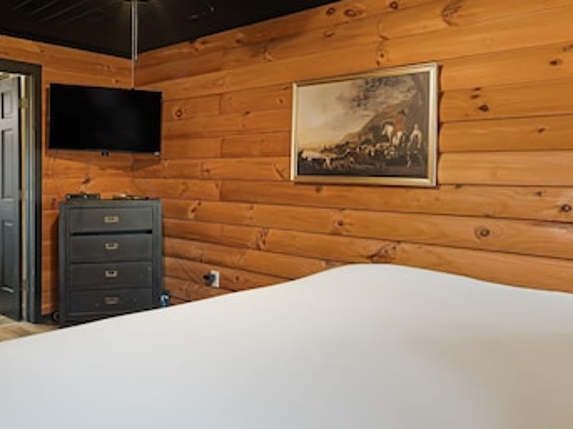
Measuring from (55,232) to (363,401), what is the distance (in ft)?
11.9

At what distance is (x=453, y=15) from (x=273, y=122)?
4.18ft

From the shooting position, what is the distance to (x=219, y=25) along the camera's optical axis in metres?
3.66

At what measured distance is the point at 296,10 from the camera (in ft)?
11.0

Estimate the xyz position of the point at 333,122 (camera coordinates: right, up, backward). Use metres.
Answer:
(0.27, 0.56, -3.19)

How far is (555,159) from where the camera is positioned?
2.47 m

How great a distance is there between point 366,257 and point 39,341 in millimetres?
2109

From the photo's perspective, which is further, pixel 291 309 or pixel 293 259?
pixel 293 259

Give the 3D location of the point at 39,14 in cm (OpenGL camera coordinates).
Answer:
(-163, 133, -326)

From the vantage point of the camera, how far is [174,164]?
13.7 feet

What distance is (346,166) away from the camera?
3142 mm

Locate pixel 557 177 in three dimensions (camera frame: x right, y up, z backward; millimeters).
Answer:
(1193, 169, -2474)

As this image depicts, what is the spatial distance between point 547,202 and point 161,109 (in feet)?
9.55

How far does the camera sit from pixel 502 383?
115 cm

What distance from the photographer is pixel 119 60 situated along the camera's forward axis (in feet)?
14.4

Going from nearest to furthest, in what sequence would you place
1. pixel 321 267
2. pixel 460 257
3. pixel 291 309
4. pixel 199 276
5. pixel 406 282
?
pixel 291 309, pixel 406 282, pixel 460 257, pixel 321 267, pixel 199 276

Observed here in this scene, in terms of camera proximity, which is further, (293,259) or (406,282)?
(293,259)

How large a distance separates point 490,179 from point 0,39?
11.2 ft

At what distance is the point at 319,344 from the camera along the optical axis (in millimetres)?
1353

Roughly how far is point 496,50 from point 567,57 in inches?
12.0

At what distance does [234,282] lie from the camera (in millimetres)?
3743

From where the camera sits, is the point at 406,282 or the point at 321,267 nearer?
the point at 406,282

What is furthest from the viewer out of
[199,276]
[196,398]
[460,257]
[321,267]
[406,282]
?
[199,276]
